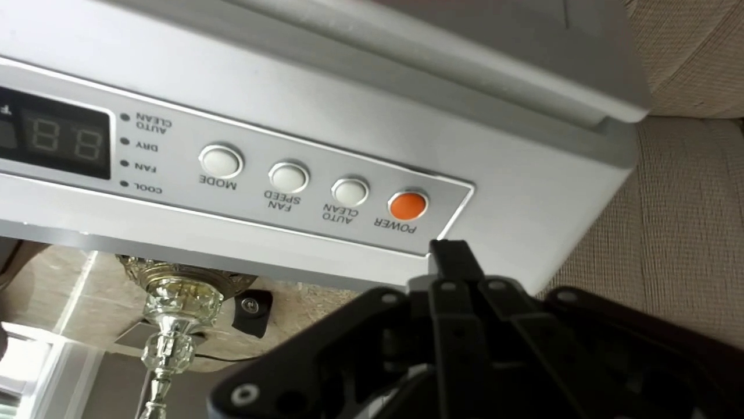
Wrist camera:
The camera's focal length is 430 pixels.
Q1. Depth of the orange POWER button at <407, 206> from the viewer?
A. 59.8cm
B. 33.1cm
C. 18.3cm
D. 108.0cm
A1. C

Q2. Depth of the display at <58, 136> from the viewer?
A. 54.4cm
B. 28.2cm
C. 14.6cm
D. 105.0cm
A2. C

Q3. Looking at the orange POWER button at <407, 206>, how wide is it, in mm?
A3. 17mm

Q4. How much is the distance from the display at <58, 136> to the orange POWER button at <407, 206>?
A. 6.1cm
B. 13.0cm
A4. B

